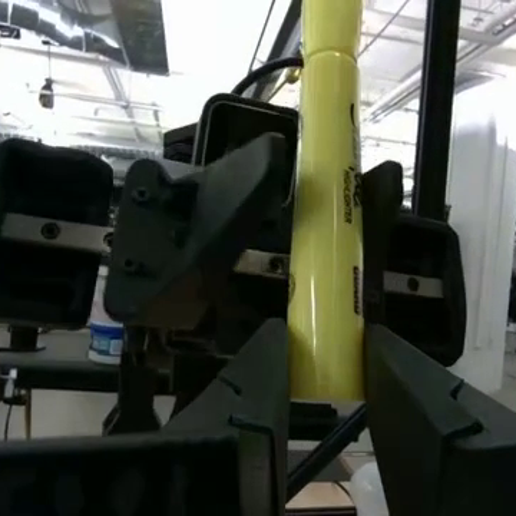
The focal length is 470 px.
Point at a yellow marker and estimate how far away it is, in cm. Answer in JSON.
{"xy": [324, 288], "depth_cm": 10.5}
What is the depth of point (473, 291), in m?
3.867
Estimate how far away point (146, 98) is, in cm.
433.8
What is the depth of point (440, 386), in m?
0.074
